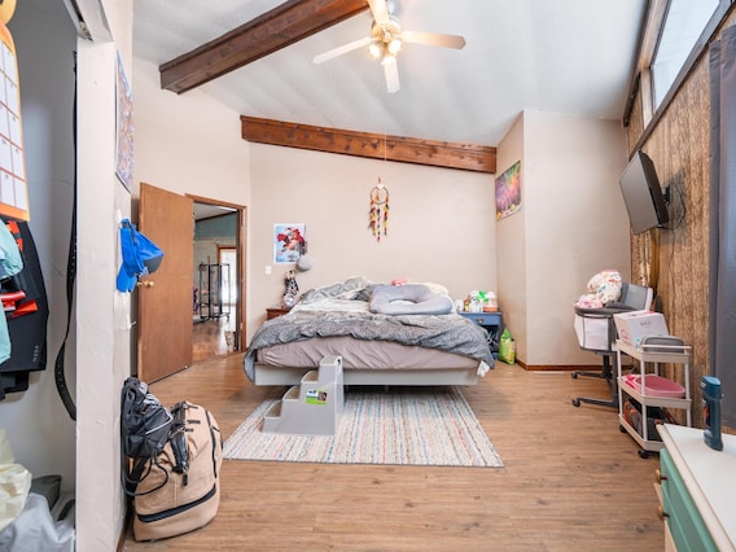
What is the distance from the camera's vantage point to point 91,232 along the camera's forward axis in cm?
108

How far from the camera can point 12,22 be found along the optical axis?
1209mm

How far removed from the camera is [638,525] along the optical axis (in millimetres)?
1312

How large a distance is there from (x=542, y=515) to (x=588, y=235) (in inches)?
109

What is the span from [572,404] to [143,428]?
270cm

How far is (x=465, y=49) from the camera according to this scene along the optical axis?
8.85ft

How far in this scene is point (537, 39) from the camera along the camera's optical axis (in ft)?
8.27

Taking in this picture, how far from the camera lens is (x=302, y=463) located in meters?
1.73

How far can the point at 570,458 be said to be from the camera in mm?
1770

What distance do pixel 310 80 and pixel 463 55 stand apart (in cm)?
155

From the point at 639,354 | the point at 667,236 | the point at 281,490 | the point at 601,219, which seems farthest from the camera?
the point at 601,219

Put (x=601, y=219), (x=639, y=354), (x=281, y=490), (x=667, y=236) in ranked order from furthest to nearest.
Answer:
(x=601, y=219), (x=667, y=236), (x=639, y=354), (x=281, y=490)

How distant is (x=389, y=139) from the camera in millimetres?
4210

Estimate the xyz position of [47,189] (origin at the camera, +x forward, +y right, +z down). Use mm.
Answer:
(1240, -1229, -330)

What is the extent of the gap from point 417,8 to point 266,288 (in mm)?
3403

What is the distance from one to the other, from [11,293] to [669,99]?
11.5 feet

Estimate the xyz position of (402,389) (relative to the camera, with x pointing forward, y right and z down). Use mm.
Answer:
(2811, 293, 975)

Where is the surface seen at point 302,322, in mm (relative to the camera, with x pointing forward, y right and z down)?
(2408, -485, 340)

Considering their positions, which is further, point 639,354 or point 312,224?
point 312,224

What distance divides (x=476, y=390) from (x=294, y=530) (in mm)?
1929

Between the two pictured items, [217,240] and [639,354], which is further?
[217,240]

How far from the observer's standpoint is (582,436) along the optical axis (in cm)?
200

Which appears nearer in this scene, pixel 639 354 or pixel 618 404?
pixel 639 354
